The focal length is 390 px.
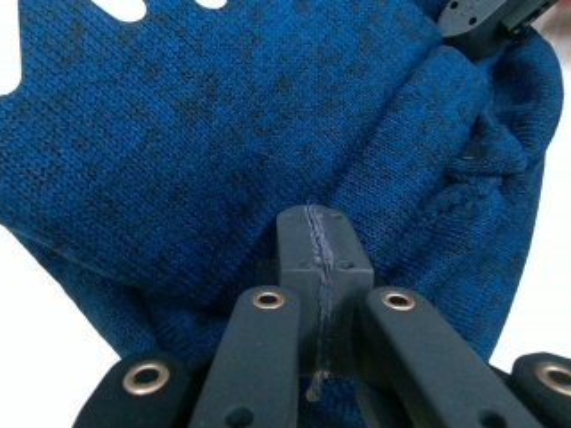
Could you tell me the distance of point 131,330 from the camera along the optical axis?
0.10 meters

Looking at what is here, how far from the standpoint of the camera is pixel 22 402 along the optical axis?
10.8 cm

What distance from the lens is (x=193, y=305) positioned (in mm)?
114

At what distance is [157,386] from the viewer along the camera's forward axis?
53 mm

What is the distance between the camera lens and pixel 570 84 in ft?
0.61

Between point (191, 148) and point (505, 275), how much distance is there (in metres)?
0.11

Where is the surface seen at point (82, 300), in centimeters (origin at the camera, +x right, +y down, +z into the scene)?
(-6.2, 2.7, 11.7)

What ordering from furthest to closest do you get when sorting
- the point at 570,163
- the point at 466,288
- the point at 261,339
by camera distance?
the point at 570,163 → the point at 466,288 → the point at 261,339

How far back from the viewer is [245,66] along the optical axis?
0.12 meters

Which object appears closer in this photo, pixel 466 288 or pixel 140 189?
pixel 140 189

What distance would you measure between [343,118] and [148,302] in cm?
8.9

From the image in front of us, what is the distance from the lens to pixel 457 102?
15.1cm

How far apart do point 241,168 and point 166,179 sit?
0.079 ft

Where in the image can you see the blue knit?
(165,134)

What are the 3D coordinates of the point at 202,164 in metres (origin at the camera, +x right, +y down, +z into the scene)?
(-0.025, -0.015, 0.116)

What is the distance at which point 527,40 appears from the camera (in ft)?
0.55

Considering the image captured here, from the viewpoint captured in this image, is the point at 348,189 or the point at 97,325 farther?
the point at 348,189

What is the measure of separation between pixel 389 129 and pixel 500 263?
0.201 feet
